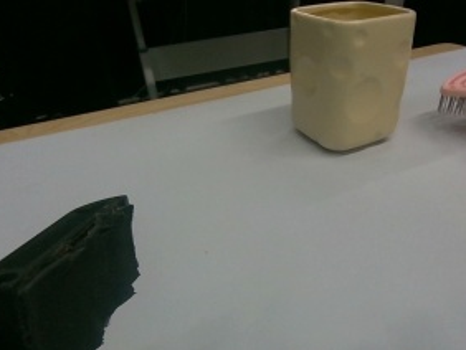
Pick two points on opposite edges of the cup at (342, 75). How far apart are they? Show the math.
Actual size ≈ 9.8 cm
Endpoints: (292, 74), (406, 78)
Size in pixels = √((406 - 292)² + (78 - 74)²) = 114 px
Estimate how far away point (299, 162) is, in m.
0.32
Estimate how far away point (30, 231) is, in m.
0.25
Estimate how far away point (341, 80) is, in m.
0.28
